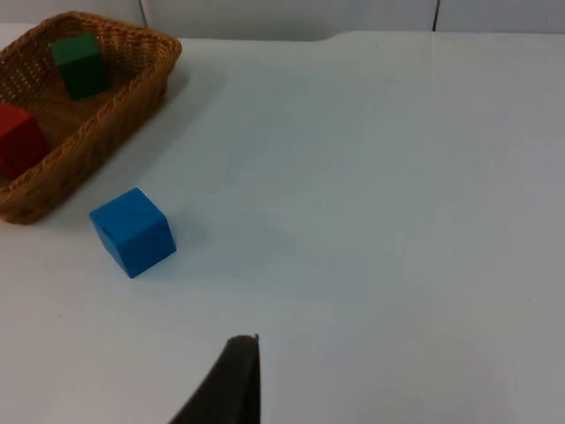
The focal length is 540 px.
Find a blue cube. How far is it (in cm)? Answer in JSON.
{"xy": [133, 232], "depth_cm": 45.2}
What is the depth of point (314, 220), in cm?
51.3
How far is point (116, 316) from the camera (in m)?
0.456
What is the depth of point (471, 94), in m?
0.623
